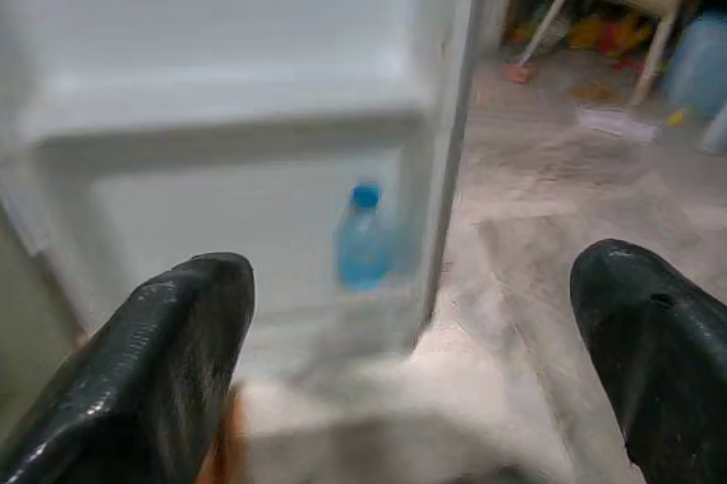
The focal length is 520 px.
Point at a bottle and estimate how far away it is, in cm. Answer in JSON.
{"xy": [363, 238], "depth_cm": 53.3}
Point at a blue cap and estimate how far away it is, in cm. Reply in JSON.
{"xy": [366, 193], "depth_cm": 50.3}
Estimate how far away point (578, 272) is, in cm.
9.6
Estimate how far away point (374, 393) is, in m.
0.960
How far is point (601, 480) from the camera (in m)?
0.874
